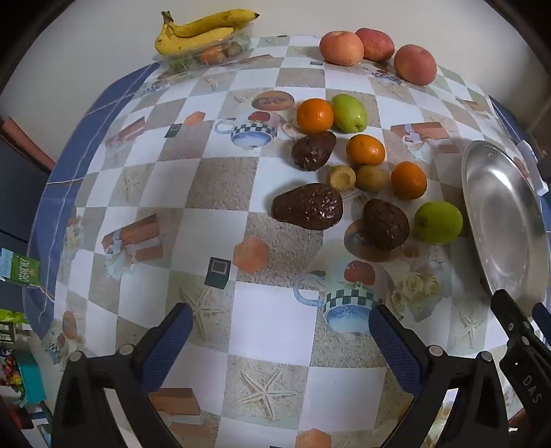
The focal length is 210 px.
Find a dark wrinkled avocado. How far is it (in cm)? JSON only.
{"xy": [312, 206], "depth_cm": 15.2}
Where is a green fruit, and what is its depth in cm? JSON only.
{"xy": [437, 221], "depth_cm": 13.6}
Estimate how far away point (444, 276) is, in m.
0.15
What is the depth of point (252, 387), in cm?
14.3
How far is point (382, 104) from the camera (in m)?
0.20
